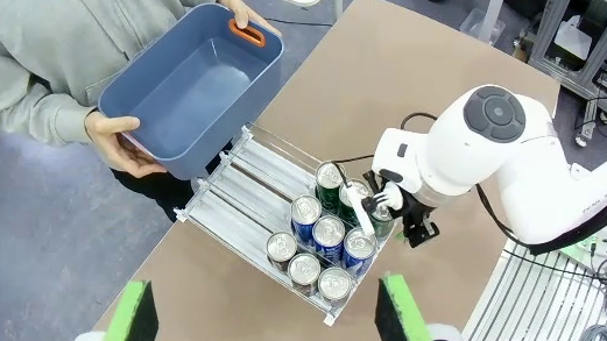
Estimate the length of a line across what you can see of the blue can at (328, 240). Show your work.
Actual size ~ 4.6 cm
Opposite edges: (313, 240), (343, 240)
Size in the image = 343 - 313 = 30 px
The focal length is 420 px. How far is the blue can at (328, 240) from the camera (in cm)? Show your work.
Depth = focal length * actual size / size in the image = 420 * 4.6 / 30 = 64.4 cm
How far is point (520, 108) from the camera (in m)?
0.379
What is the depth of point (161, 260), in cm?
81.6
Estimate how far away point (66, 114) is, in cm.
63.2
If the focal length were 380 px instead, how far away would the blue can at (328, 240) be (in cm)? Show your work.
Depth = focal length * actual size / size in the image = 380 * 4.6 / 30 = 58.3 cm
